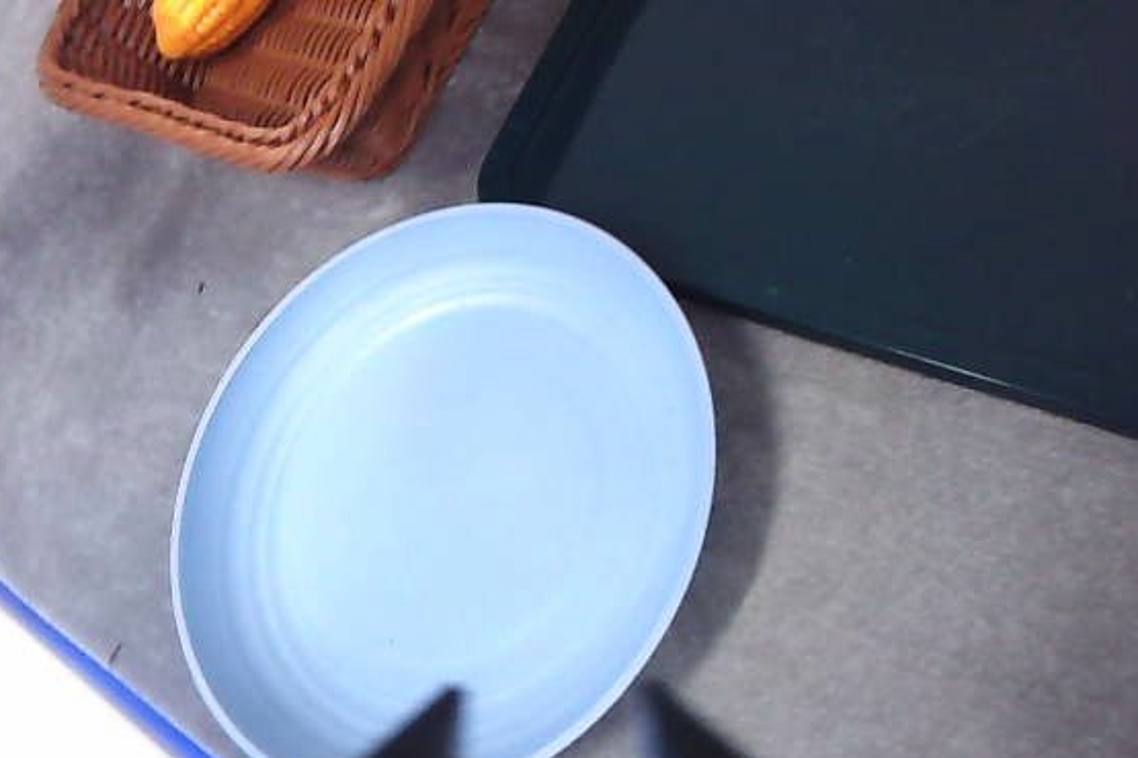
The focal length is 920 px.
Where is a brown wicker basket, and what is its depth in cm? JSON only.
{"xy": [329, 87], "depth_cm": 31.0}
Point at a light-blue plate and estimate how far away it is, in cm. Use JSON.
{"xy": [445, 482], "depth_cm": 32.0}
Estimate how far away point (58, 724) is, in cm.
35.4
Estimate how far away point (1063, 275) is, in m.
0.249
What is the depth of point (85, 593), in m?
0.378
